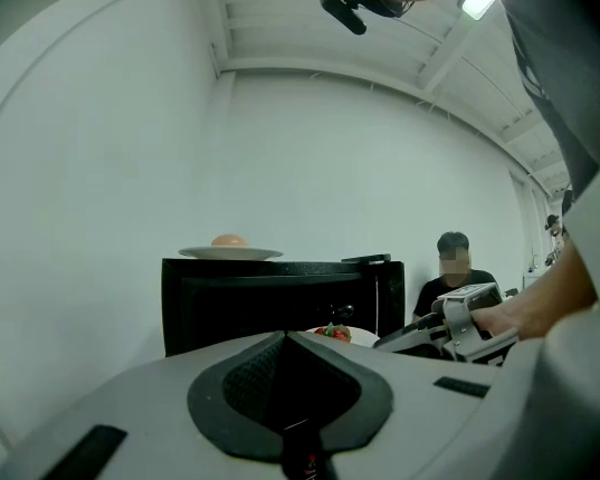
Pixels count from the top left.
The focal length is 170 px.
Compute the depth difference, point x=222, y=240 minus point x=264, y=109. -884 millimeters.
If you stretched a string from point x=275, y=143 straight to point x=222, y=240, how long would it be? 1091 millimeters.
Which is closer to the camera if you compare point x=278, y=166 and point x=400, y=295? Point x=400, y=295.
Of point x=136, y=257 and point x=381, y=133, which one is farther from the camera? Point x=381, y=133.
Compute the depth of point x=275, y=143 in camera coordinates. 1078 millimeters.
